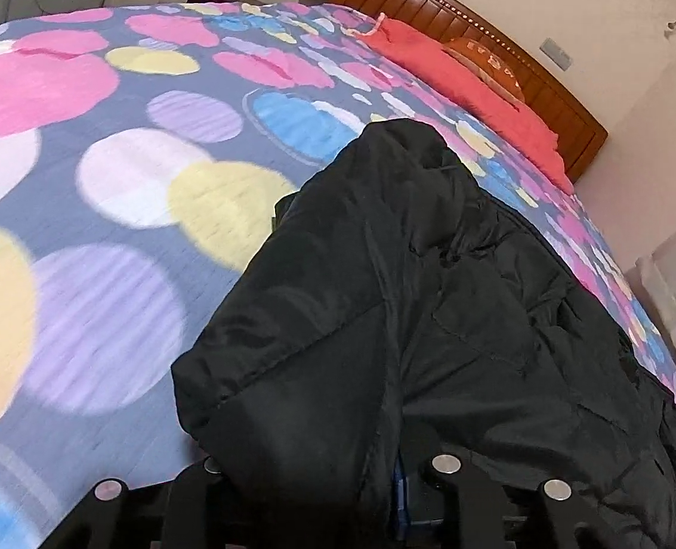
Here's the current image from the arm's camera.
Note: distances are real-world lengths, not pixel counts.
Find the distance between point (x=80, y=56) and point (x=321, y=86). Reply in plain English.
Straight line: 32.3cm.

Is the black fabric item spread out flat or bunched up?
It is bunched up, with a peak rising in the middle and creases across it.

Need to know how much deeper point (x=309, y=44) is than point (x=148, y=264). Reply in plain English.
Close to 50.3cm.

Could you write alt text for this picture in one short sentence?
A black padded garment lies in front of a robot gripper on a bed with a colourful circle-patterned cover.

Is point (x=484, y=113) nearer to the camera than the spotted bedspread seen at (x=36, y=218), or the other way round? Reply in plain English.
The spotted bedspread seen at (x=36, y=218).

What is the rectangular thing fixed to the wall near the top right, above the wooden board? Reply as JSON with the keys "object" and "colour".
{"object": "wall switch or socket plate", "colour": "grey"}

What's the spatial distance between the spotted bedspread seen at (x=36, y=218) and point (x=309, y=44)? Reply in plain English.
Just about 69.6cm.

